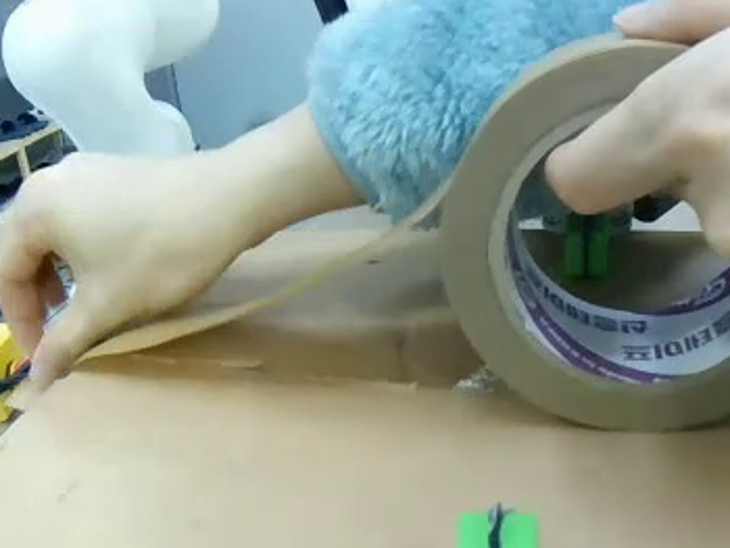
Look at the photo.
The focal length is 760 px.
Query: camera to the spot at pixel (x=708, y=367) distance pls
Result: 19.3 cm
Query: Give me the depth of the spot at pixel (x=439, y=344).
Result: 25.7 cm
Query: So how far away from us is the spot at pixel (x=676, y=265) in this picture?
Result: 27.8 cm
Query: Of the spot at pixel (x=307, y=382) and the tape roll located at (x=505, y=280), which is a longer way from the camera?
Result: The spot at pixel (x=307, y=382)
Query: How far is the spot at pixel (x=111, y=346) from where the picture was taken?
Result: 27.7 cm
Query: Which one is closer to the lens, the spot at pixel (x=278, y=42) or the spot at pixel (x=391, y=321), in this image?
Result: The spot at pixel (x=391, y=321)
